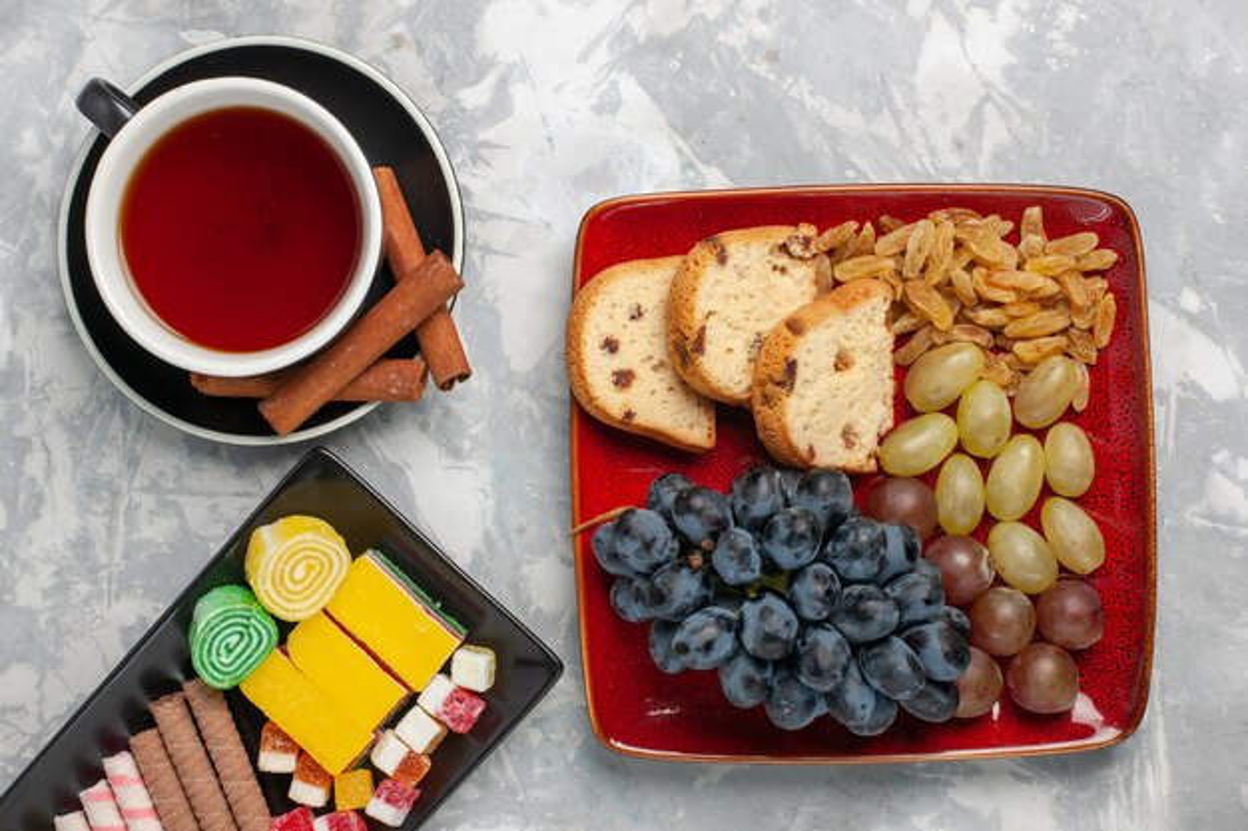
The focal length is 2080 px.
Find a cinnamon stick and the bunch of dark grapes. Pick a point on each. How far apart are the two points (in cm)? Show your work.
Cinnamon stick: at (355, 391), depth: about 74.7 cm
Bunch of dark grapes: at (788, 598), depth: about 71.1 cm
Difference in the image plane: about 16.8 cm
Depth difference = 74.7 - 71.1 = 3.6 cm
Straight-line distance = sqrt(difference in the image plane^2 + depth difference^2) = sqrt(16.8^2 + 3.6^2) = 17.2 cm
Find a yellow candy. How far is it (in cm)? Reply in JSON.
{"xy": [395, 620], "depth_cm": 76.8}
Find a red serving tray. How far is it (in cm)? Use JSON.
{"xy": [638, 461], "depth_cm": 77.5}
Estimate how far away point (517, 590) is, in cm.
79.8
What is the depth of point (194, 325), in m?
0.724
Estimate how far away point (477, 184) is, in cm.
79.8
